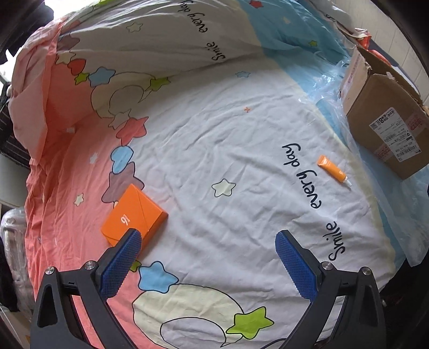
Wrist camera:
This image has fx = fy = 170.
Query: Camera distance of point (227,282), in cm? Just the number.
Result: 19.9
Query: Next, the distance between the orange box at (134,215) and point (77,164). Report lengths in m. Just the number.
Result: 0.252
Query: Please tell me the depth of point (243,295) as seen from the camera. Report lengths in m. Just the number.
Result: 0.190
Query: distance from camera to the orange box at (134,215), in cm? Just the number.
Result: 22.9
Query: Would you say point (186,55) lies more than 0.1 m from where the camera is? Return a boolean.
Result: true
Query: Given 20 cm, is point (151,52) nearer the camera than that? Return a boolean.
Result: false
